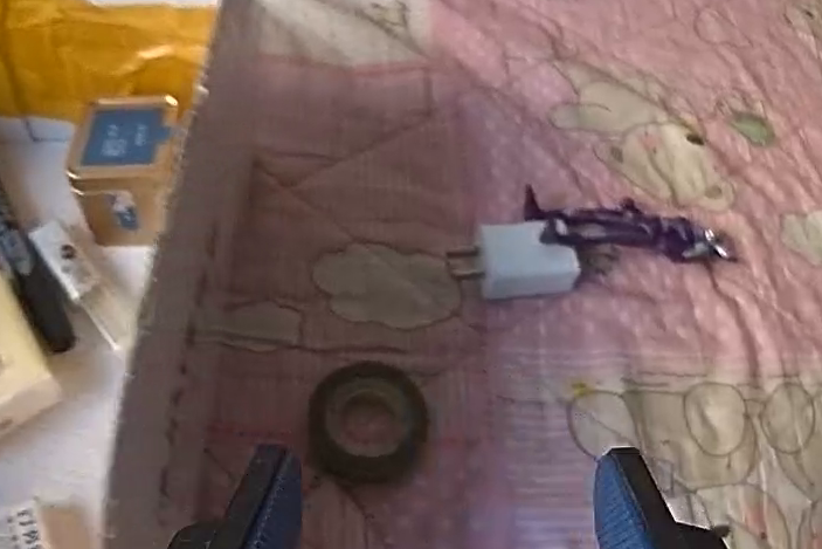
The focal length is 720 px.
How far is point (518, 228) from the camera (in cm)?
32.8
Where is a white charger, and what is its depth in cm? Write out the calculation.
Pixel: (525, 259)
Edge pixels: (450, 267), (578, 253)
Size in pixels = √((578 - 450)² + (267 - 253)²) = 129 px
Physical size ≈ 5.9 cm
Distance from the camera = focal length × physical size / size in pixels = 720 × 5.9 / 129 = 32.9 cm
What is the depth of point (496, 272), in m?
0.314
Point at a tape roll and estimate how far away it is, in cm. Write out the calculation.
Pixel: (366, 420)
Edge pixels: (306, 424), (429, 424)
Size in pixels = 429 - 306 = 123 px
Physical size ≈ 4.8 cm
Distance from the camera = focal length × physical size / size in pixels = 720 × 4.8 / 123 = 28.1 cm
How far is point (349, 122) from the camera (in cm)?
37.4
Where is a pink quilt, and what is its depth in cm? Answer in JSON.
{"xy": [803, 320], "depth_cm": 34.8}
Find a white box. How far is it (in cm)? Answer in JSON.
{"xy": [173, 249], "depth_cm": 18.8}
